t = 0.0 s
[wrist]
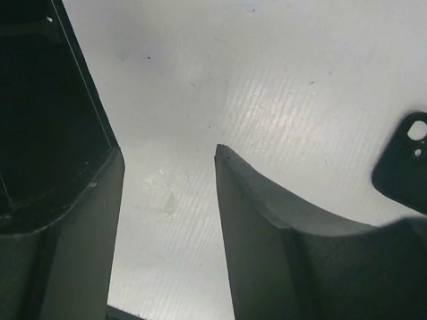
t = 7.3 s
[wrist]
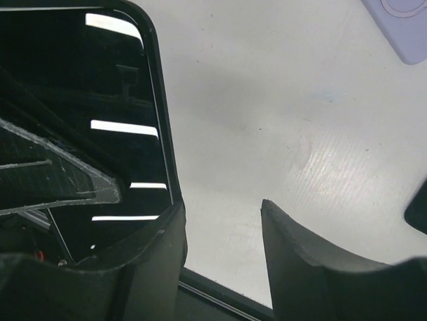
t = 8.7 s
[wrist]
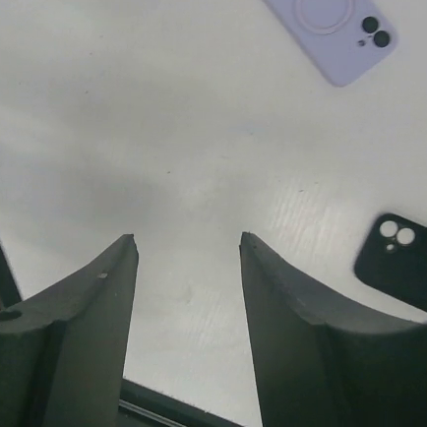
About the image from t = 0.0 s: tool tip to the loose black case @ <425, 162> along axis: 6.7 centimeters
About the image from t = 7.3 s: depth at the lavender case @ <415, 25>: 31.3 centimeters
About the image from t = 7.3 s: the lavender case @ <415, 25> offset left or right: right 21.9 centimeters
